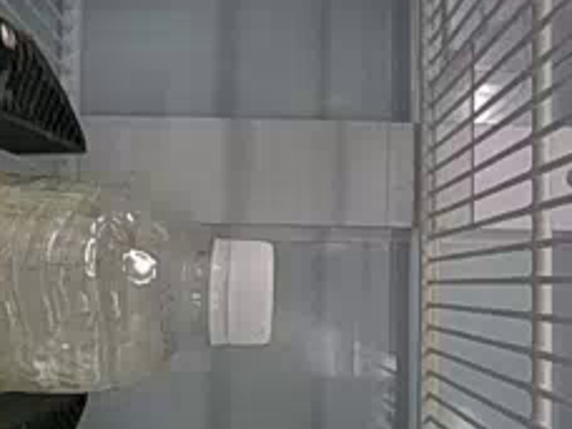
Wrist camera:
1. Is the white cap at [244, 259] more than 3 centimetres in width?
no
